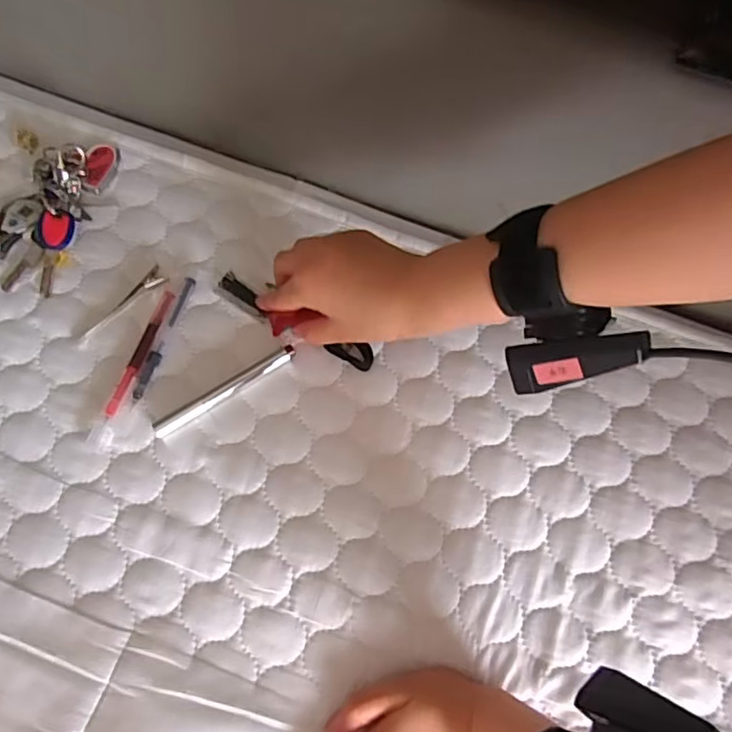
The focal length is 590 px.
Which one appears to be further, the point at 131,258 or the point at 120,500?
the point at 131,258

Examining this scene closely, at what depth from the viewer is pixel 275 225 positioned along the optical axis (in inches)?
19.27

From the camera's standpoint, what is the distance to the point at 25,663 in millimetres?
356

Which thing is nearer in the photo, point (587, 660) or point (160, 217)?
point (587, 660)

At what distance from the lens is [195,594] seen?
38.1 centimetres

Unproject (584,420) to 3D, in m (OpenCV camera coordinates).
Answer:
(0.158, 0.041, 0.434)

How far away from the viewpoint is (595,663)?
37.6 centimetres

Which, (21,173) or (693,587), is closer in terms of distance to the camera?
(693,587)

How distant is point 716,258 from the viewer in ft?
0.81

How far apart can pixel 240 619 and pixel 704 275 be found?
328mm

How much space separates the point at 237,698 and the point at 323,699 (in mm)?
55

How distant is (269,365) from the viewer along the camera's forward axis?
43.8 cm

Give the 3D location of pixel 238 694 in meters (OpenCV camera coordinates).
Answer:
(-0.082, 0.209, 0.358)

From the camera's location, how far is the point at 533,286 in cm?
29.9

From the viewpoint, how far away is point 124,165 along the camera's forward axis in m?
0.50

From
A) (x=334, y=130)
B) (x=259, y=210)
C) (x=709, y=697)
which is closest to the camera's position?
(x=709, y=697)

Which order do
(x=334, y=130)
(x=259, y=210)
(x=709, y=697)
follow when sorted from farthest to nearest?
(x=259, y=210), (x=334, y=130), (x=709, y=697)

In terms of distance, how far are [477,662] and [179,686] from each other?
193mm

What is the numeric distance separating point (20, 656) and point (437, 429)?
31.7 centimetres

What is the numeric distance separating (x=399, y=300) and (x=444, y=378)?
4.35 inches

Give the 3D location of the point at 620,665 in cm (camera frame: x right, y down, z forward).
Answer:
(16.4, 19.4, 37.6)

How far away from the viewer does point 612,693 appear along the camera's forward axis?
0.31 meters

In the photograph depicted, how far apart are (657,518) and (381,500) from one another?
0.628 feet
